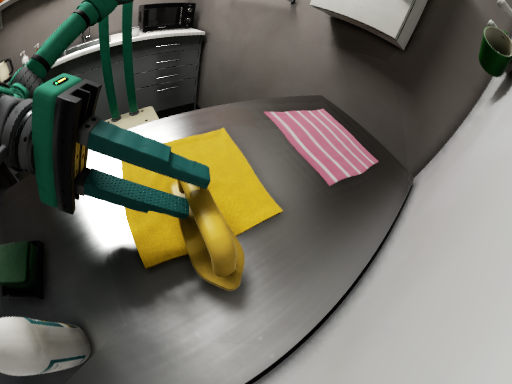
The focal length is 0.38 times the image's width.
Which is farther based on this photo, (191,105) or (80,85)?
(191,105)

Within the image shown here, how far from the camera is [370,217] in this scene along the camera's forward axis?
358 millimetres

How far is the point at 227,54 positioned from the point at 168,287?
149.7 cm

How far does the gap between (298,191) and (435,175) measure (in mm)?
383

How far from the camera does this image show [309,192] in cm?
35.6

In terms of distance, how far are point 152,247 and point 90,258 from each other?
0.334 feet

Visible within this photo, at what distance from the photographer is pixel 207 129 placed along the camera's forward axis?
39.9 centimetres

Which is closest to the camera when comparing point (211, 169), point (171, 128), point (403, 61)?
point (211, 169)

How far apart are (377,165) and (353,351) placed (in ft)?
1.685

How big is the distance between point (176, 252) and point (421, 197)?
508mm

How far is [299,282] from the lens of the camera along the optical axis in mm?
249

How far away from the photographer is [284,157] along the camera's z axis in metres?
0.399

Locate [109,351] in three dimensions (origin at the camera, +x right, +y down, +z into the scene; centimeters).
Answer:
(-17.8, 19.4, 12.8)

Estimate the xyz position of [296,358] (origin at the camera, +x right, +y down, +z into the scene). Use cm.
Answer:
(5.0, 20.4, 17.2)

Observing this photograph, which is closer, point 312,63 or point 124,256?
point 124,256

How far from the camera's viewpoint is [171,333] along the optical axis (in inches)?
6.75

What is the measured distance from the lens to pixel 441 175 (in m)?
0.298

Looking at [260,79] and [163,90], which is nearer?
[260,79]

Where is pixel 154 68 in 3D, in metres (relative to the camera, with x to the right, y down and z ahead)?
(-0.852, -1.037, 1.240)

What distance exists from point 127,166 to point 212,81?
1.504 metres

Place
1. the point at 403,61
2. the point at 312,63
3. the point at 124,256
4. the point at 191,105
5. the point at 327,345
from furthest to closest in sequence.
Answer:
the point at 191,105 > the point at 312,63 > the point at 403,61 > the point at 124,256 > the point at 327,345

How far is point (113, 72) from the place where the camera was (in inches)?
40.15

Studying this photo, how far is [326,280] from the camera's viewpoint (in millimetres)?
258
